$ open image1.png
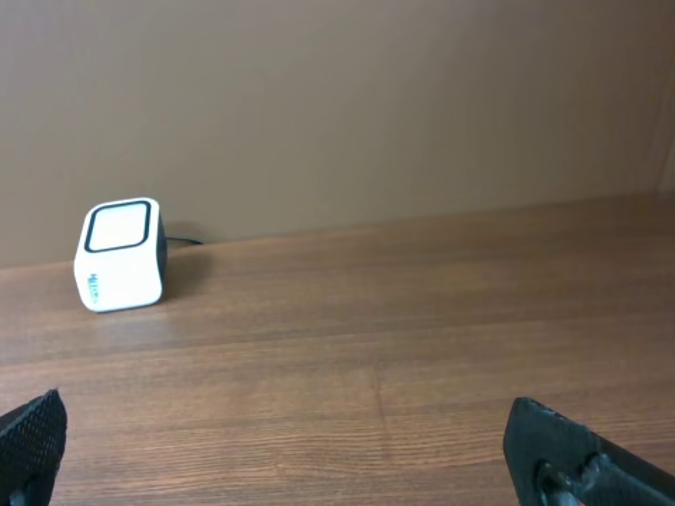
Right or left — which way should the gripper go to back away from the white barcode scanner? right
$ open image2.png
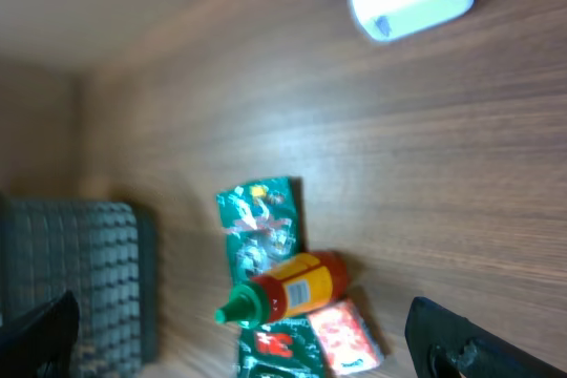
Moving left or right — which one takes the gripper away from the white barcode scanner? left
